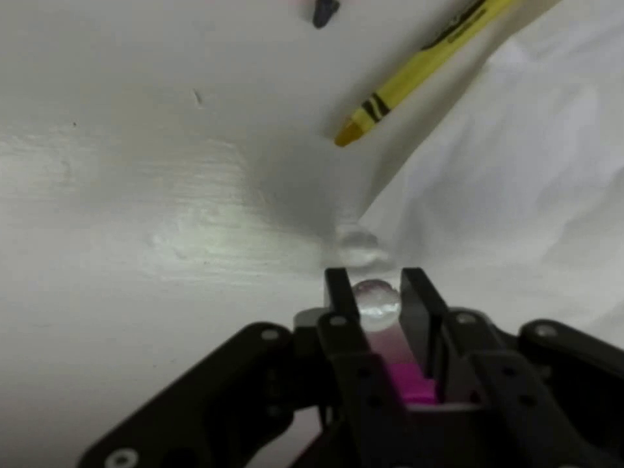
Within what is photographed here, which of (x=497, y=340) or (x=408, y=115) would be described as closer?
(x=497, y=340)

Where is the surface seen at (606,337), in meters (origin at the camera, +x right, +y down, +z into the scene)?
(0.118, 0.042, 0.197)

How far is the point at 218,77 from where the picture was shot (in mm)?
168

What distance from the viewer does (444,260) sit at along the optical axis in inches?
7.62

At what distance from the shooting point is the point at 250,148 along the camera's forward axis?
17.8 cm

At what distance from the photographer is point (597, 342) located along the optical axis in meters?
0.119

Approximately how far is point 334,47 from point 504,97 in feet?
0.203

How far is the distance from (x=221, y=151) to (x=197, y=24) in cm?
4.4

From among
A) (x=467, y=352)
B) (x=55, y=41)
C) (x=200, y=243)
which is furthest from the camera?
(x=200, y=243)

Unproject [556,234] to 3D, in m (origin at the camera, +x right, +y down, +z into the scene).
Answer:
(0.095, 0.000, 0.190)

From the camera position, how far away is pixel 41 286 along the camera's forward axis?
198 millimetres

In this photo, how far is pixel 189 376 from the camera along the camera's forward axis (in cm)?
10.3

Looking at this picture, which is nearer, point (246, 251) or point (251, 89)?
point (251, 89)

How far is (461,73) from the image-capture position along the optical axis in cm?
16.9

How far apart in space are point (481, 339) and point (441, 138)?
8.2cm

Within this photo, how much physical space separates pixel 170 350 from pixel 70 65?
12.3 cm

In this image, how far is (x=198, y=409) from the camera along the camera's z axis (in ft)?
0.303

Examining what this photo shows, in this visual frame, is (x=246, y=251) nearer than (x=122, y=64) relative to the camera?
No

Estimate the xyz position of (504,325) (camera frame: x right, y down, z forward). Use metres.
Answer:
(0.080, 0.038, 0.203)

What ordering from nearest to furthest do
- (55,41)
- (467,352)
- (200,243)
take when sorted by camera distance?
(467,352), (55,41), (200,243)

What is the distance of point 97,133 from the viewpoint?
0.174 meters

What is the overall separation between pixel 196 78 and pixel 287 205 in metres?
0.057
